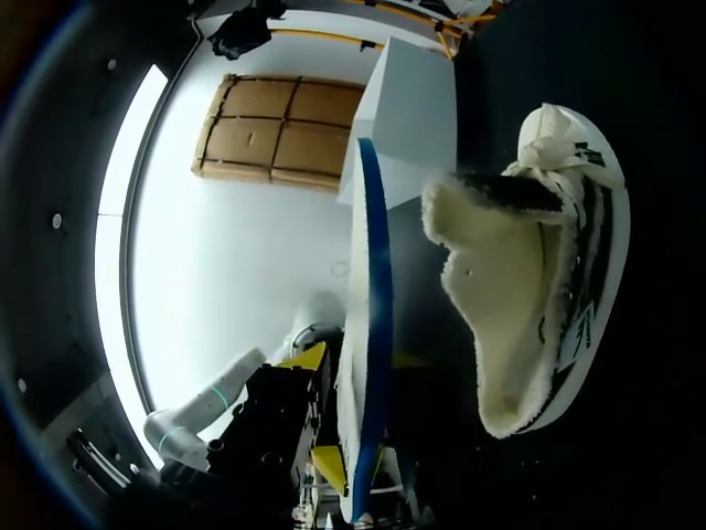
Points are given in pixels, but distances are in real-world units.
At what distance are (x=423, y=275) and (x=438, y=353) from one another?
14.0 cm

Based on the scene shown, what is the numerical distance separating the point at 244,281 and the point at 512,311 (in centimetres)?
150.9

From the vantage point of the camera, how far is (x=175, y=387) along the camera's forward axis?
131.8 cm

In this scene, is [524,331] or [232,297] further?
[232,297]

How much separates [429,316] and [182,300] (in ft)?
5.489

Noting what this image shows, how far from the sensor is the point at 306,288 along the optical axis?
147.1cm

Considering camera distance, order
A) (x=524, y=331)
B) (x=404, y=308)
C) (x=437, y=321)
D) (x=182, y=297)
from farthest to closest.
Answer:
(x=182, y=297) > (x=404, y=308) > (x=437, y=321) > (x=524, y=331)

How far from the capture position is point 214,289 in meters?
1.363

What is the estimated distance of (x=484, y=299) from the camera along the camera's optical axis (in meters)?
0.144

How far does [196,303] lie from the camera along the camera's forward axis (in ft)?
4.405

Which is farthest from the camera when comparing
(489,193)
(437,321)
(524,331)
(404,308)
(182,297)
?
(182,297)

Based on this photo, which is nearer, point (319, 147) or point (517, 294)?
point (517, 294)

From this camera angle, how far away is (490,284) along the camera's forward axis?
0.143m

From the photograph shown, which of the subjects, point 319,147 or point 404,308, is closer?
point 404,308

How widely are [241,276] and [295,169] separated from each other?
2.489 feet

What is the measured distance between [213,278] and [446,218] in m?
1.591

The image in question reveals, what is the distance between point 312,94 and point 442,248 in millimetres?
1477

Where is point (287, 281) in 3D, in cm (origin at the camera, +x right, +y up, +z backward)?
(-42.9, -11.8, -144.6)

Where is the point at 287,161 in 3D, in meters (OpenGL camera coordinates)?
(-0.408, 0.610, -1.285)

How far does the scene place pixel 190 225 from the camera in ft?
4.275

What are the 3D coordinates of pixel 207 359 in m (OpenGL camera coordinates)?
(-1.082, -0.715, -1.367)

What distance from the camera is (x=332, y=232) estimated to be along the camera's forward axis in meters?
1.463

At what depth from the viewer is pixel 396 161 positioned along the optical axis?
308 mm
